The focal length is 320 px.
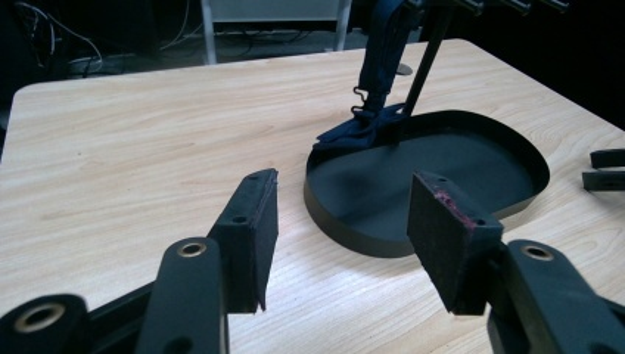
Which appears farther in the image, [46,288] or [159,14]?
[159,14]

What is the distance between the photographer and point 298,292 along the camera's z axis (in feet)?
0.85

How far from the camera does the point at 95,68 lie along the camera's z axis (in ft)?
5.09

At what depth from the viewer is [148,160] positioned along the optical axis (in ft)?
1.11

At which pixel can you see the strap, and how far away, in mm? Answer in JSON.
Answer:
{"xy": [379, 67], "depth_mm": 238}

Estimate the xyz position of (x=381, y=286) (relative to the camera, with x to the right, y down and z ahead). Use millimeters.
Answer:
(58, 93, 273)

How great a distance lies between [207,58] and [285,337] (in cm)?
161.9

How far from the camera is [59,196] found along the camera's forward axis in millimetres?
294

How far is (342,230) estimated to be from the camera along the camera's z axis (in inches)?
11.10

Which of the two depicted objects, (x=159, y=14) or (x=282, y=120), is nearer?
(x=282, y=120)

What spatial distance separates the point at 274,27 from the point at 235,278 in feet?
7.34

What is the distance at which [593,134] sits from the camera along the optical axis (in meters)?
0.48

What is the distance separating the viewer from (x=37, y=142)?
1.109 ft

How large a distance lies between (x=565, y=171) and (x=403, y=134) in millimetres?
219

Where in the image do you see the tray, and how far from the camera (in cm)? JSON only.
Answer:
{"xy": [444, 157], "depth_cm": 40.0}

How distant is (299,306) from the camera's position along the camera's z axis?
0.830 feet

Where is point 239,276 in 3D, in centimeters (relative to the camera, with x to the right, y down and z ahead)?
(-1.7, 2.3, 7.5)

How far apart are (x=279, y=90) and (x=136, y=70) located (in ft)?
4.79

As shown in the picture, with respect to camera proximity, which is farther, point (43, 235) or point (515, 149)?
point (515, 149)
